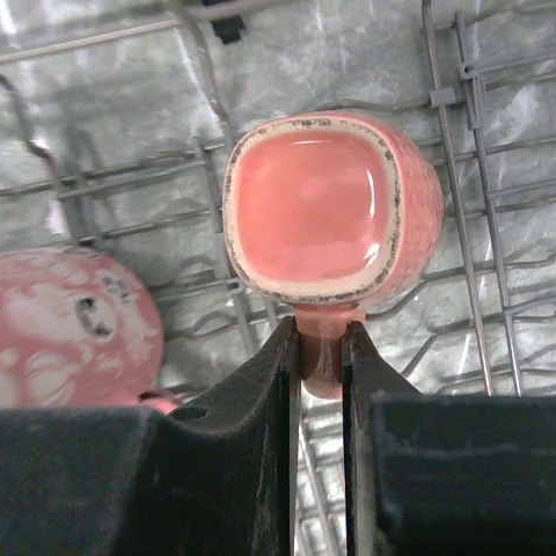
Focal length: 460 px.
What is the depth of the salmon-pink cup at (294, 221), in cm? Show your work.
Actual size ≈ 5.3 cm
Edges: (226, 176), (399, 290)
Apparent size = √((399 - 226)² + (290 - 176)²) = 207 px
Depth = focal length × actual size / apparent size = 460 × 5.3 / 207 = 11.8 cm
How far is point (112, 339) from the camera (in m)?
0.17
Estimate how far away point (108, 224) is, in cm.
21.9
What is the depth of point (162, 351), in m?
0.22
